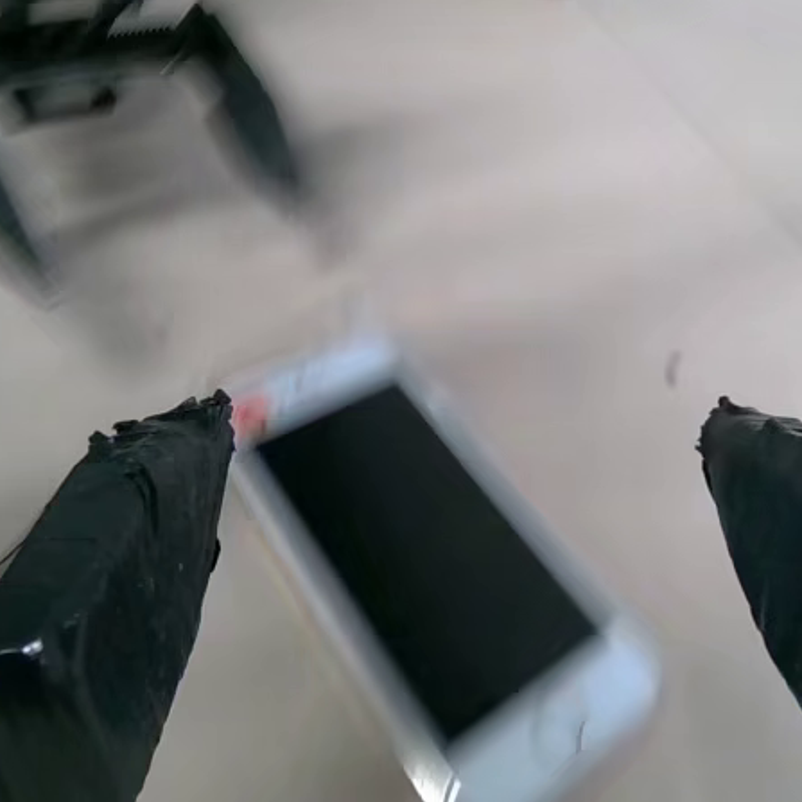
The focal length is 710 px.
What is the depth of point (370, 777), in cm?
14.7
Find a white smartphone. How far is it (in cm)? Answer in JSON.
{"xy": [505, 673], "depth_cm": 16.2}
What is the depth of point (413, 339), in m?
0.220
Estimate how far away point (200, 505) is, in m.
0.086
